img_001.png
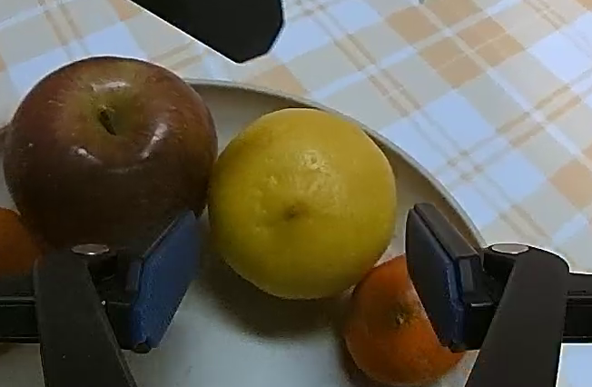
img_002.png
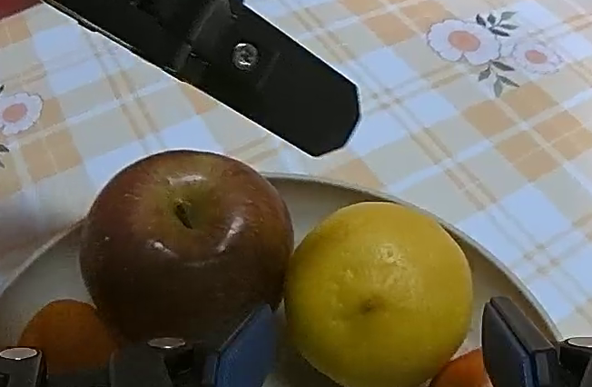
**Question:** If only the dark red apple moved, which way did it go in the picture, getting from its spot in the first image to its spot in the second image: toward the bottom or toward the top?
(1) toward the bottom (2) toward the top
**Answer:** (1)

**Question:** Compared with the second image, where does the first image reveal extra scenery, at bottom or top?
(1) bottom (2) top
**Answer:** (1)

